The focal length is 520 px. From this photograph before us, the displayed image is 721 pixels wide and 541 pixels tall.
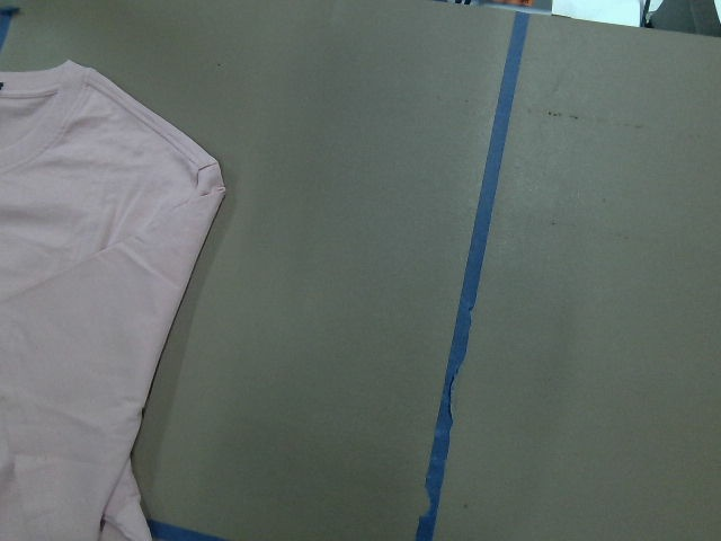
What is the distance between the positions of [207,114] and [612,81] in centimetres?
29.3

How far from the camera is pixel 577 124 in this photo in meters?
0.364

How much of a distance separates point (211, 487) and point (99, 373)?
4.23 inches

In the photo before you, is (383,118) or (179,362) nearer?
(179,362)

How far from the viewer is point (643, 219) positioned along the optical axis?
34.6 centimetres

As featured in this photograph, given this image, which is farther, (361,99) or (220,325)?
(361,99)

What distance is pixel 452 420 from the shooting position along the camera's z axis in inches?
12.90

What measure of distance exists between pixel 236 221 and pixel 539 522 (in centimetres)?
27.5

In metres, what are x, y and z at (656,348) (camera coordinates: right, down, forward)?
(0.185, 0.050, 0.328)

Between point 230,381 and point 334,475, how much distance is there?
0.090 meters

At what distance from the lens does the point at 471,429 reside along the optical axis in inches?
12.82

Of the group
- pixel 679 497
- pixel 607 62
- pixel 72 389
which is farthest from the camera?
pixel 607 62

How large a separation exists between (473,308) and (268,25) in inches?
10.39

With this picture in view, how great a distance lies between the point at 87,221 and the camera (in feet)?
1.231

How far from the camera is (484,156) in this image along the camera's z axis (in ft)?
1.194

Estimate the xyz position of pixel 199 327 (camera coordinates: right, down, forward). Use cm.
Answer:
(-11.0, 4.0, 35.3)

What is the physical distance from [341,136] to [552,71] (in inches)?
6.23

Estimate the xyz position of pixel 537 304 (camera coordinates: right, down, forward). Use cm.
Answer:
(11.5, 2.4, 33.9)

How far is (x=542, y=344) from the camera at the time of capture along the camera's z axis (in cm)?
33.4

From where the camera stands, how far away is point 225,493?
32.8cm

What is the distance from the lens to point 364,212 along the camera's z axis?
36.2 cm

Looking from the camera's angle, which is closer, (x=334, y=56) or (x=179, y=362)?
(x=179, y=362)

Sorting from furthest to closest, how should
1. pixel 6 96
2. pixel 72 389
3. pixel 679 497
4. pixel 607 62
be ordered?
pixel 6 96, pixel 607 62, pixel 72 389, pixel 679 497
